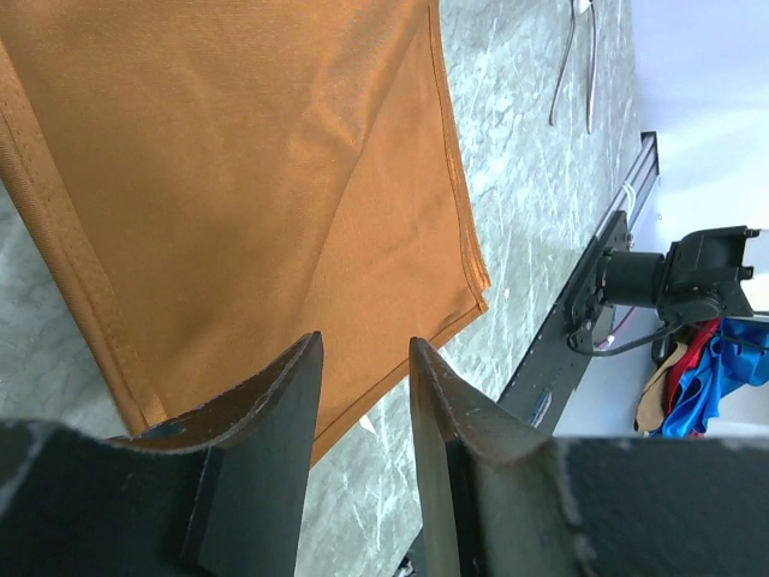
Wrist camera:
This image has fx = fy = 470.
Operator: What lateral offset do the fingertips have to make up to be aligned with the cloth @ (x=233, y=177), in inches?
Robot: 2.3 in left or so.
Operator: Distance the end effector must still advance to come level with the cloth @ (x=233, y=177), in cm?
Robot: 8.0 cm ahead.
